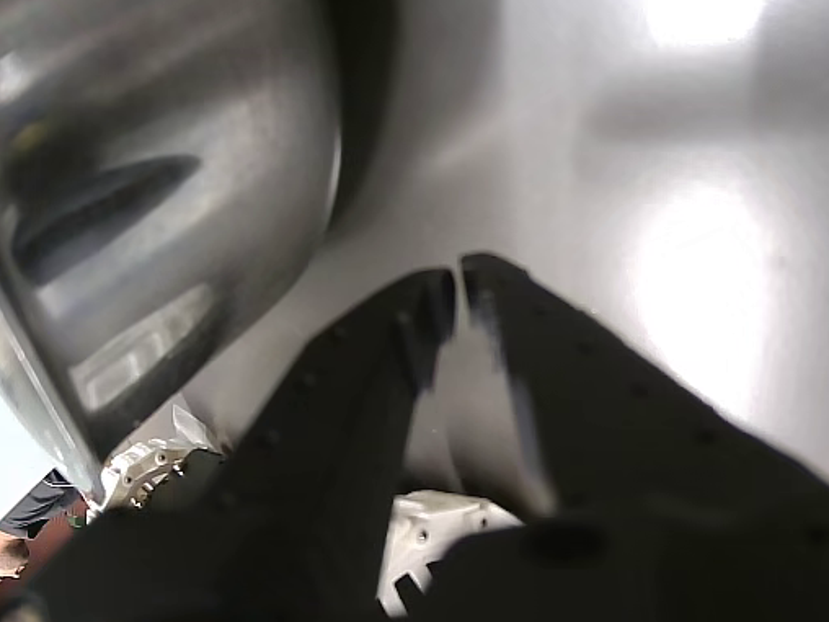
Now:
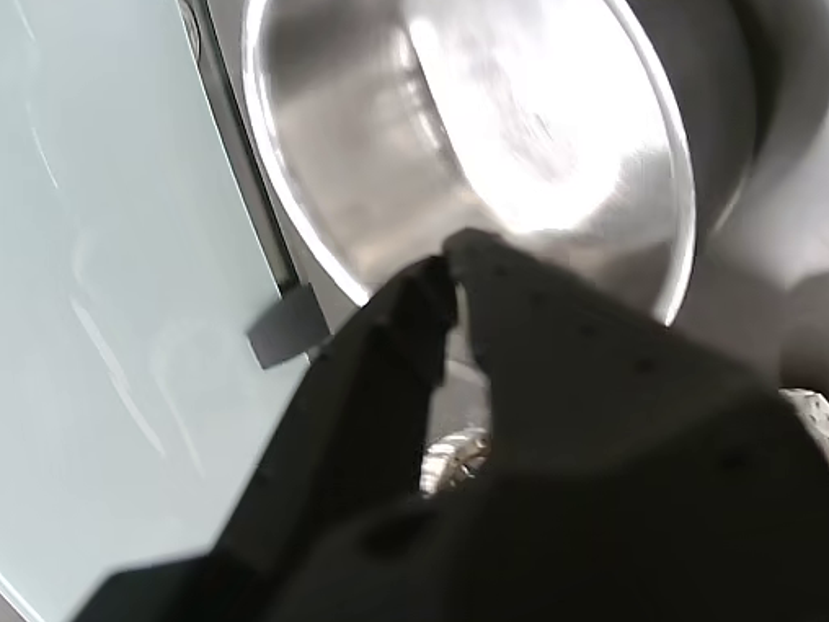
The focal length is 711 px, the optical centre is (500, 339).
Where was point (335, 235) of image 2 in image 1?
out of view
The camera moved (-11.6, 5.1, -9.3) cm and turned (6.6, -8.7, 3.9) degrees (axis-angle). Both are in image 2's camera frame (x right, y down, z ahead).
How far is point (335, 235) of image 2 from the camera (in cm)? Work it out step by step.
Same point in image 1: out of view, so can't triangulate
Depth by eye ≈ 33.0 cm
